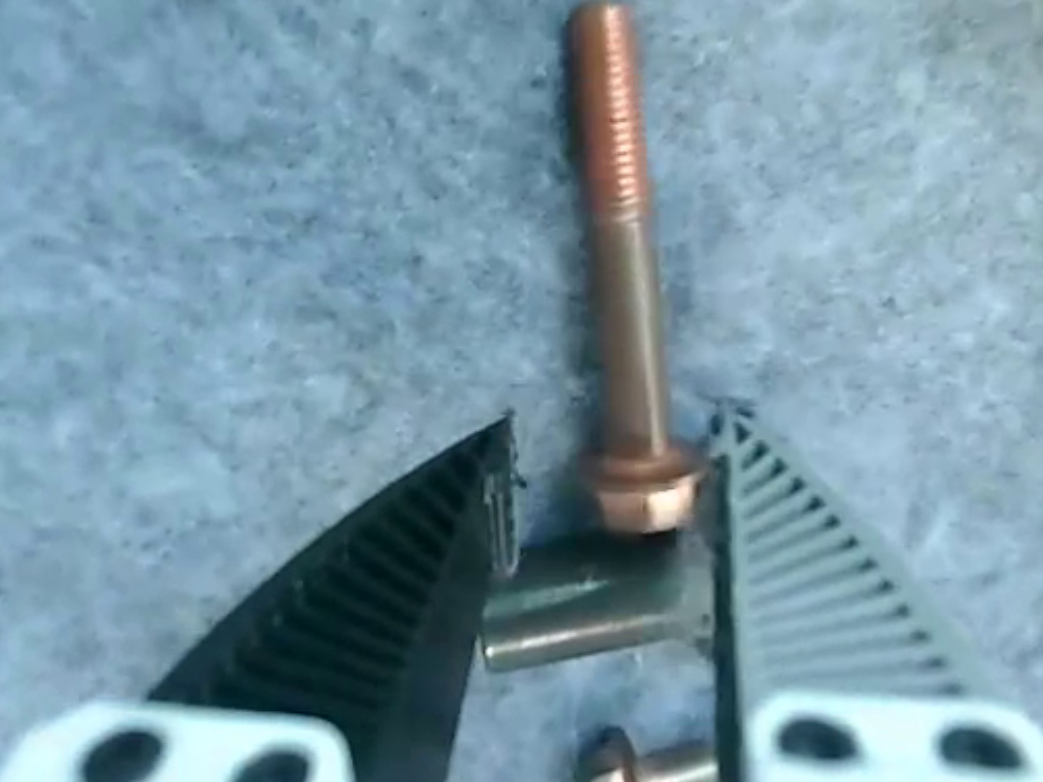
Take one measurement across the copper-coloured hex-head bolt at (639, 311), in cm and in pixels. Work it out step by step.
True span: about 7.4 cm
Edges: (627, 9), (649, 529)
Span in pixels = sqrt((649 - 627)^2 + (529 - 9)^2) = 520 px
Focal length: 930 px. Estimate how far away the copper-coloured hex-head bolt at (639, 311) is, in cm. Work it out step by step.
Depth = focal length * true span / span in pixels = 930 * 7.4 / 520 = 13.2 cm
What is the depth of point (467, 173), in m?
0.133
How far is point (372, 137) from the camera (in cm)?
13.0
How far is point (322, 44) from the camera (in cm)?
12.6
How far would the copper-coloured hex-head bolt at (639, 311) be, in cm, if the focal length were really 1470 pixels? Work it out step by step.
Depth = focal length * true span / span in pixels = 1470 * 7.4 / 520 = 20.9 cm
